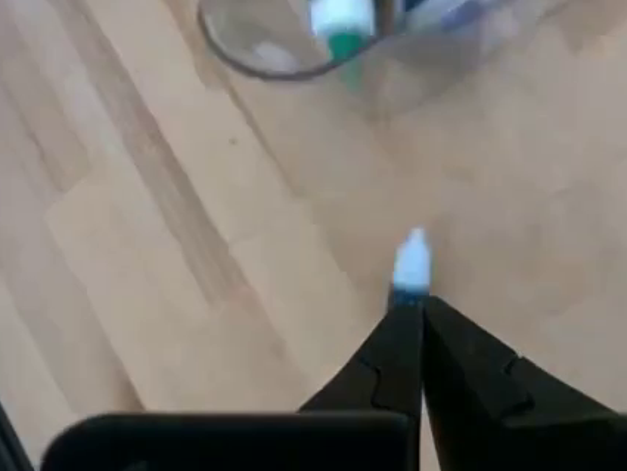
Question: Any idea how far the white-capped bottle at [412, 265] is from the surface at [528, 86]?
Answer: Around 0.090 m.

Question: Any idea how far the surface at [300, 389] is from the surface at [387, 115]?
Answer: Around 0.136 m.

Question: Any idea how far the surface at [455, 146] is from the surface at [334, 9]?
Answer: Around 0.074 m.

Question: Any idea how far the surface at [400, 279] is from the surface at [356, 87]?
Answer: Around 0.089 m.

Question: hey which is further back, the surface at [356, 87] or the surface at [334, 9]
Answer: Probably the surface at [356, 87].

